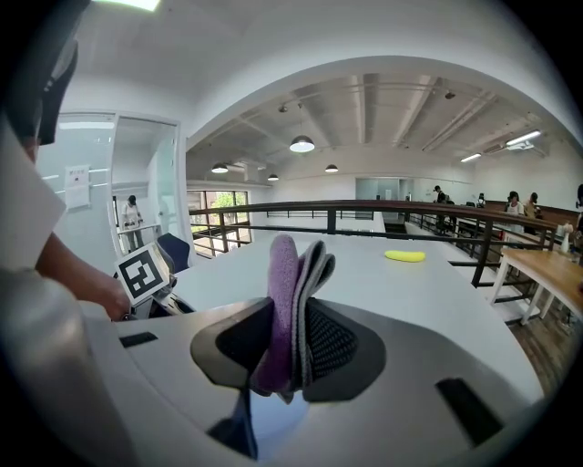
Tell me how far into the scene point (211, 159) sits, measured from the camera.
roughly 458.4 cm
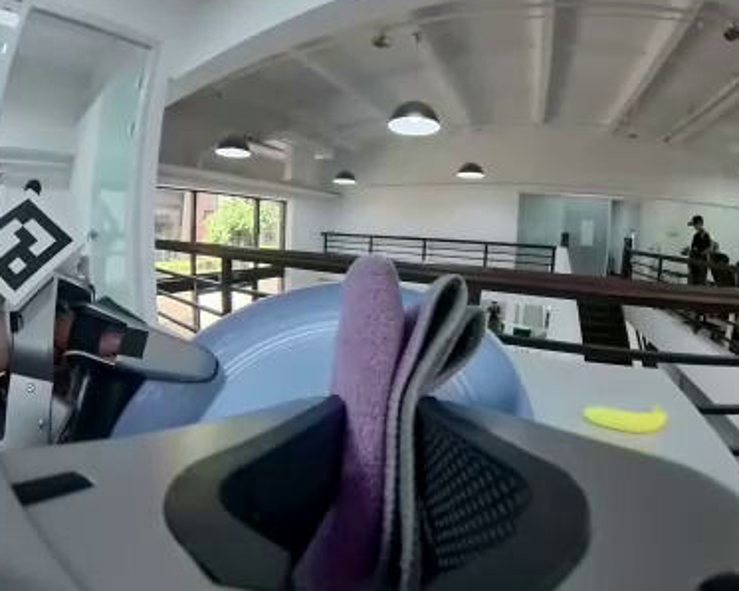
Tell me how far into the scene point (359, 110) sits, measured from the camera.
roughly 495.2 cm
